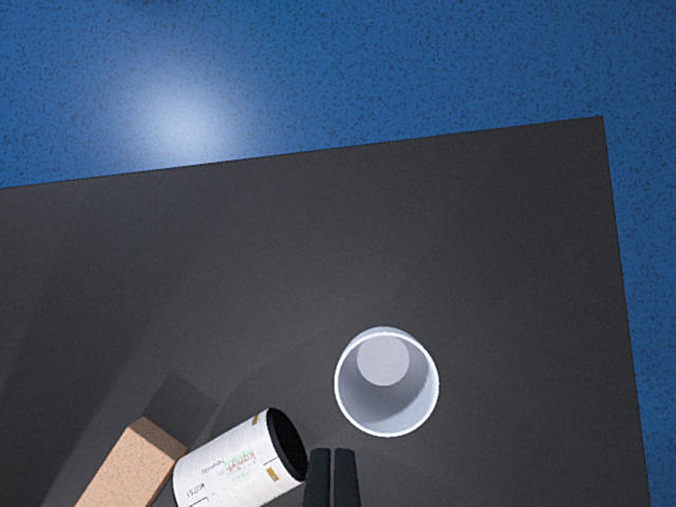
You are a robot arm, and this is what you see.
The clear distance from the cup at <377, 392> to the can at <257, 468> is 72 millimeters.
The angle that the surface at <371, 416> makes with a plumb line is 3 degrees.
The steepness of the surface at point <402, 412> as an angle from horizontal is 86 degrees.
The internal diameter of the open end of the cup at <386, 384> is 79 millimeters.
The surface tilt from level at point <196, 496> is 10 degrees.
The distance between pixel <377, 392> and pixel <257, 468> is 132 millimeters.
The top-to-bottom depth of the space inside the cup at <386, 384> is 100 millimeters.
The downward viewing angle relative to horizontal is 86 degrees.
